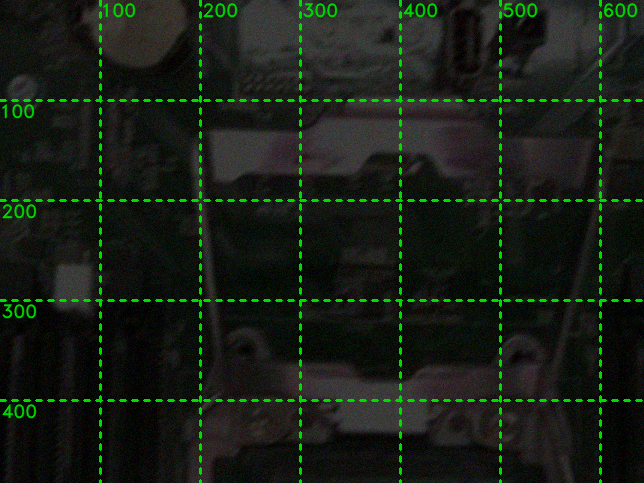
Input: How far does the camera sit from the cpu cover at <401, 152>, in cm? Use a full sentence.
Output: The cpu cover at <401, 152> lies at roughly 16.9 cm from the camera.
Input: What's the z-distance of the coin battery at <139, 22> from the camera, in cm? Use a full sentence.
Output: The coin battery at <139, 22> lies at roughly 16.7 cm from the camera.
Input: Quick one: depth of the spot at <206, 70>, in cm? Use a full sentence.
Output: The spot at <206, 70> is at a depth of 17.2 cm.
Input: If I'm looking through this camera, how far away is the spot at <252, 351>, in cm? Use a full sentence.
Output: The camera depth at the spot at <252, 351> is 16.7 cm.
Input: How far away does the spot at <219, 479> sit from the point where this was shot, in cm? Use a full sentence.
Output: Measured from the camera, the spot at <219, 479> is 16.3 cm away.
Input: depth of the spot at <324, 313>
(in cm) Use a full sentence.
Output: The spot at <324, 313> sits 16.8 cm from the camera.
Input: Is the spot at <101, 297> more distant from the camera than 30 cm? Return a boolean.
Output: False
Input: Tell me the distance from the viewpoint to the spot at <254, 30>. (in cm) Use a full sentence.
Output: Measured from the camera, the spot at <254, 30> is 17.2 cm away.
